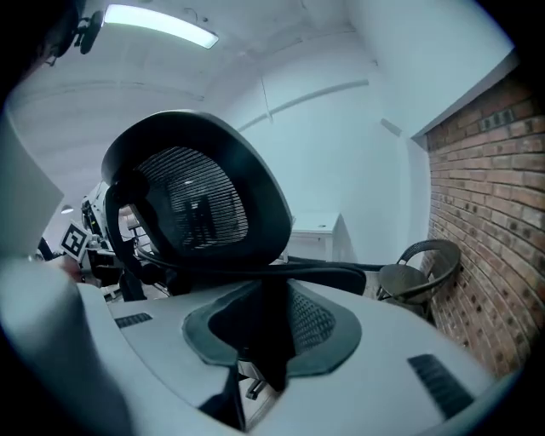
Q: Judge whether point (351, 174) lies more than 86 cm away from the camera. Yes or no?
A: Yes
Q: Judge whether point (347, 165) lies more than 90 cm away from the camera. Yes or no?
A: Yes
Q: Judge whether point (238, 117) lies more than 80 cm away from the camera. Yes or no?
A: Yes
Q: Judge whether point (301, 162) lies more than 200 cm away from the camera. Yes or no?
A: No
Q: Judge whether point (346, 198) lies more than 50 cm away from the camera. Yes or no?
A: Yes
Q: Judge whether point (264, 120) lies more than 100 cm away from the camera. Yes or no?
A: Yes
